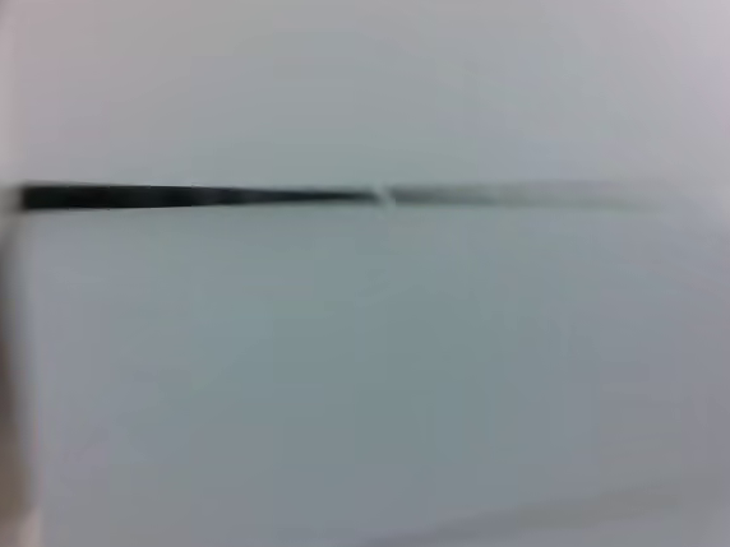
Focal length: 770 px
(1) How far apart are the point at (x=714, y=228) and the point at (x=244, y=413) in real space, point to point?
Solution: 0.487 m
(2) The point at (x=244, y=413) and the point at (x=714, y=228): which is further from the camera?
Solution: the point at (x=714, y=228)
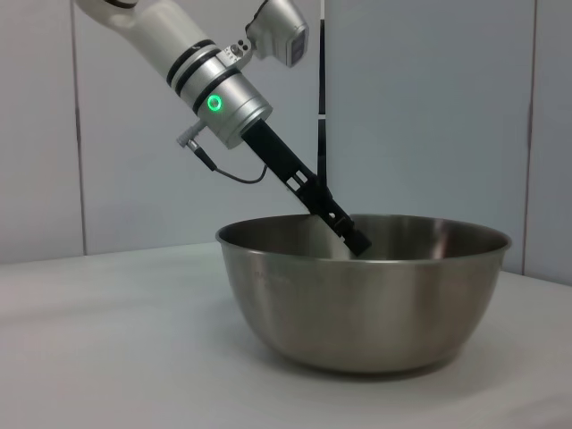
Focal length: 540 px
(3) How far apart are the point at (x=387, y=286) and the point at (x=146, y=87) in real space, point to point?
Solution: 0.588 m
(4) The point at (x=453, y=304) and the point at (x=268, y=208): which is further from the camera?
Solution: the point at (x=268, y=208)
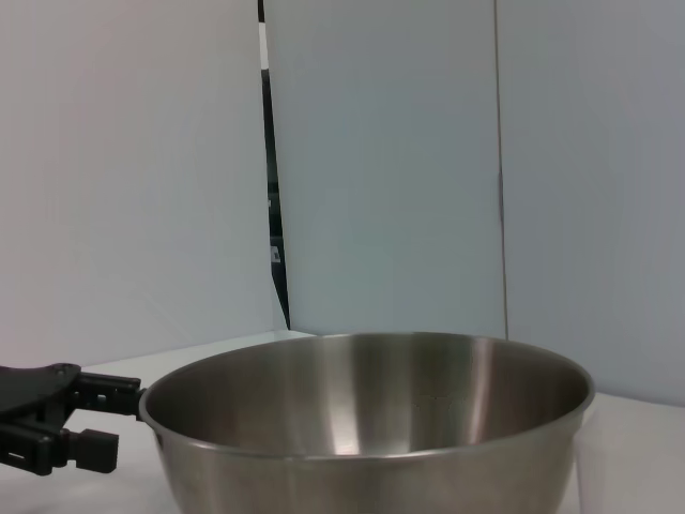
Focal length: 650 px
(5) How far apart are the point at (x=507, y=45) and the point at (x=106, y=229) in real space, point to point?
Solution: 0.520 m
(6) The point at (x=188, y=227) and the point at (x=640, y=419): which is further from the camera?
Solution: the point at (x=188, y=227)
